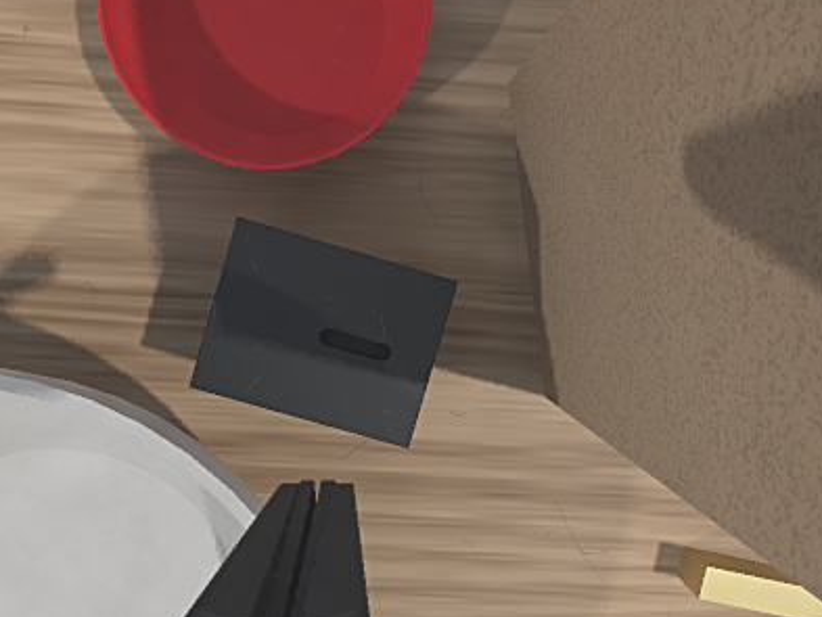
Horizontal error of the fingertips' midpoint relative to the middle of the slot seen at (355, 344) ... 0.6 centimetres
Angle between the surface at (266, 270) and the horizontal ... 0 deg
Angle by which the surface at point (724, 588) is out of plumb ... 90 deg
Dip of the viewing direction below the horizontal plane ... 85 deg
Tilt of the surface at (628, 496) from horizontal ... 0 deg
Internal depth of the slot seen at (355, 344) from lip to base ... 0.7 centimetres
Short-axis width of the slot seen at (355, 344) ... 0.6 centimetres
